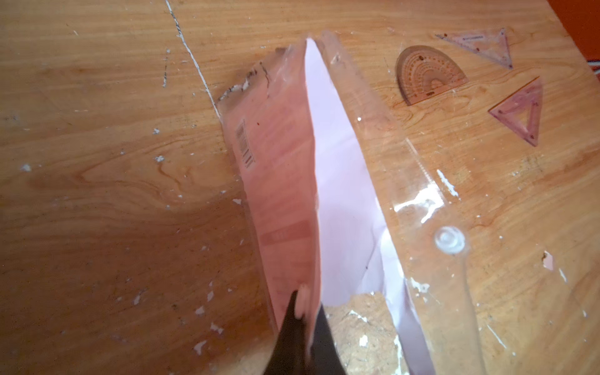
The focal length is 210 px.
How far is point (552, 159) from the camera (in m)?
0.241
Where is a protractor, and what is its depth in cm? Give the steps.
Location: (428, 76)
Edge pixels: (417, 45), (437, 94)
Span in pixels = sqrt((437 - 417)**2 + (94 - 45)**2) = 53 px
Physical span ~ 5.8 cm
Distance = focal length * physical span / span in pixels = 210 * 5.8 / 53 = 23.0 cm
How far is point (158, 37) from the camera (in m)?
0.156
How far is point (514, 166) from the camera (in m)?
0.221
